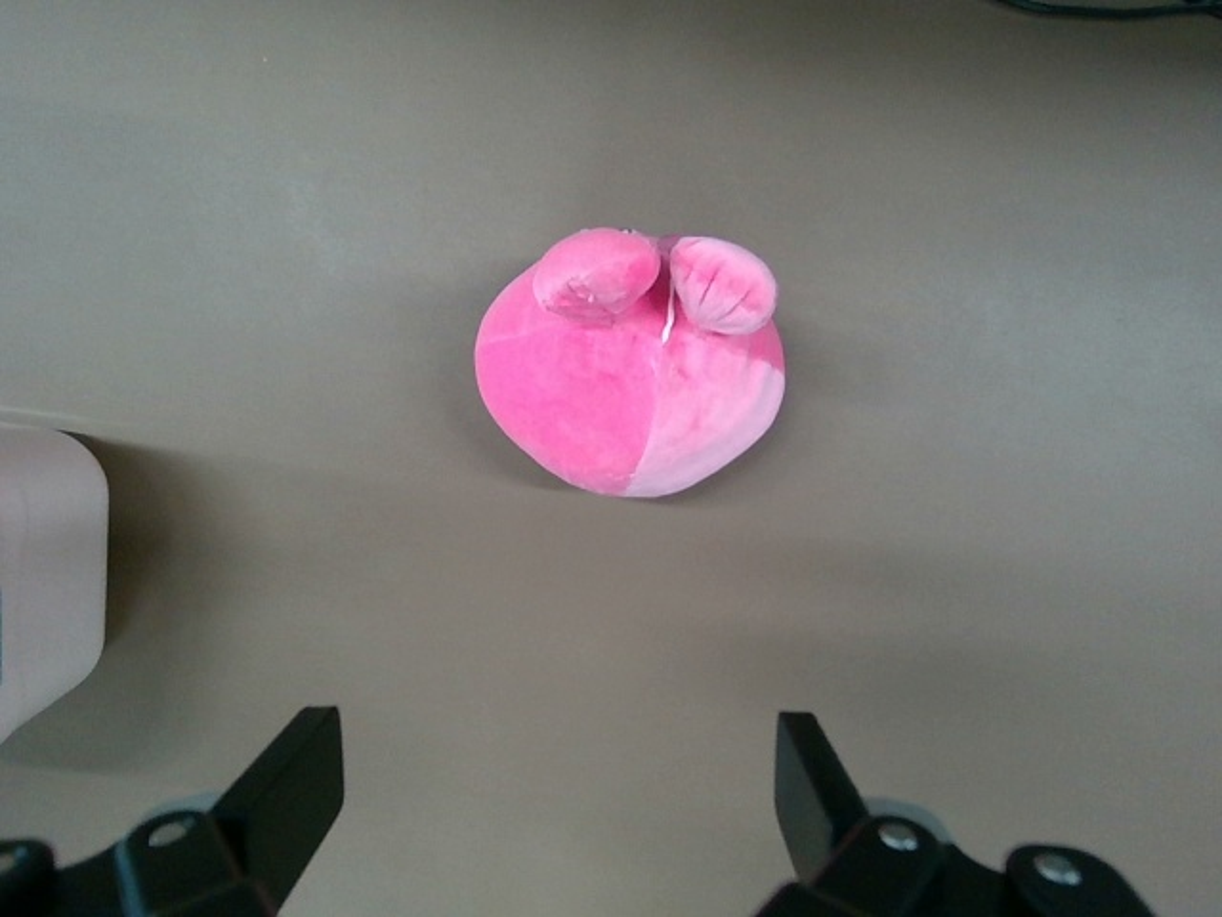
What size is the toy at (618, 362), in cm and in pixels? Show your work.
Physical size: about 17.6 cm
Edges: (476, 362), (781, 362)
Size in the image = 781 - 476 = 305 px
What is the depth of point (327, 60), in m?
0.491
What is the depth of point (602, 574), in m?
0.536
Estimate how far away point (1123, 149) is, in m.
0.494
